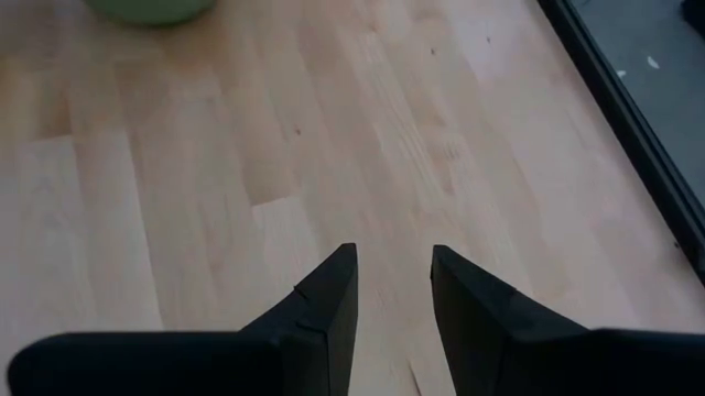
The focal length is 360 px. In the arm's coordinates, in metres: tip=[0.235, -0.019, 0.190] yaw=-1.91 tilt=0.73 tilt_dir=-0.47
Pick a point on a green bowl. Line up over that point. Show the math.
Green bowl: pixel (150, 17)
Going straight down, the gripper lands at: (338, 309)
Offset right in the image ≈ -0.181 m
Offset up in the image ≈ 0.249 m
Image right, in the arm's axes = (cos(yaw), sin(yaw)) = (cos(-1.91), sin(-1.91)) = (-0.333, -0.943)
Image up, in the arm's axes = (-sin(yaw), cos(yaw)) = (0.943, -0.333)
Move = offset right × image right + offset up × image up = -0.181 × (-0.333, -0.943) + 0.249 × (0.943, -0.333) = (0.295, 0.088) m
New position = tip + move = (0.235, -0.019) + (0.295, 0.088) = (0.530, 0.069) m
Length of the move = √(0.295² + 0.088²) = 0.308 m
Lined up before the move (within 0.02 m)? 0.308 ≥ 0.02, so no
